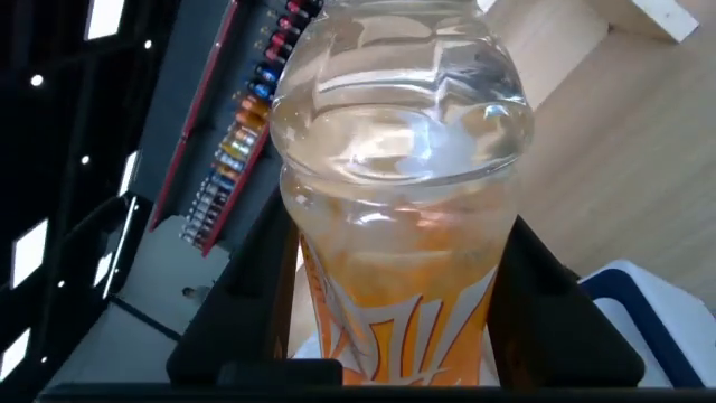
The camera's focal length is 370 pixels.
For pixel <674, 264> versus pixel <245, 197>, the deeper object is pixel <245, 197>.
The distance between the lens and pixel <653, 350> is 0.160 m.
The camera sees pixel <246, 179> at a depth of 1.941 m.
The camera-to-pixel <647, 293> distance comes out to 0.174 m.
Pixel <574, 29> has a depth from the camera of 0.378 m.
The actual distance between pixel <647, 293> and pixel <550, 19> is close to 0.312 m.
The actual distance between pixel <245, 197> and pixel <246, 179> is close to 0.194 m.
